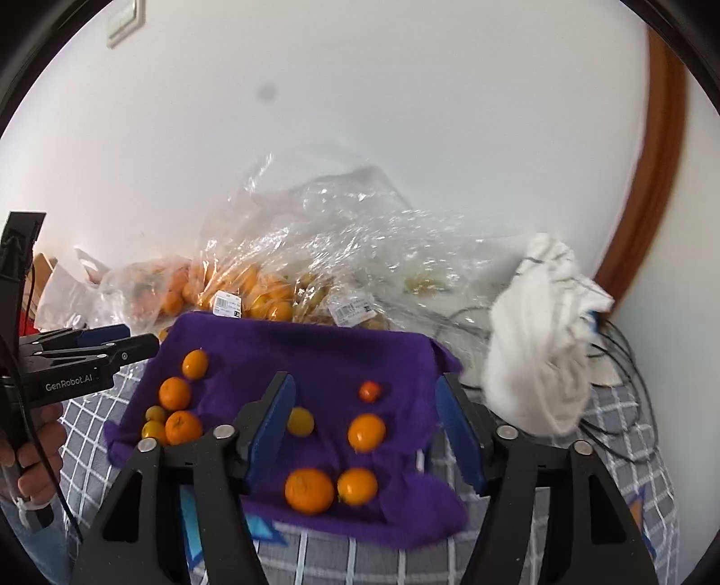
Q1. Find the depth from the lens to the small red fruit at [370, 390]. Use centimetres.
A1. 26.8cm

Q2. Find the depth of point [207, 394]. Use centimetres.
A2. 27.4cm

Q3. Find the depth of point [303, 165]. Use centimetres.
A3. 32.0cm

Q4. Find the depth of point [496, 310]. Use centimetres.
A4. 30.6cm

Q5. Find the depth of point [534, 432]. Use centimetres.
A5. 21.5cm

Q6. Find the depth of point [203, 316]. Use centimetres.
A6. 32.4cm

